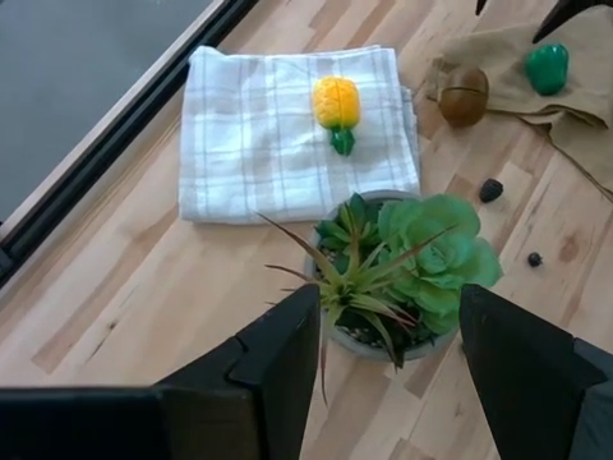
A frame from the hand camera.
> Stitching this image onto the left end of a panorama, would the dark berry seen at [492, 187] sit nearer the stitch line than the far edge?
Yes.
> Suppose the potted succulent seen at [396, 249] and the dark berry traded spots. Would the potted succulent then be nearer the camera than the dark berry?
No.
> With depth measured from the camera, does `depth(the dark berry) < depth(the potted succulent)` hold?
No.
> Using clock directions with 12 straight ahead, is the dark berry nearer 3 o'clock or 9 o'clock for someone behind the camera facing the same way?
3 o'clock.
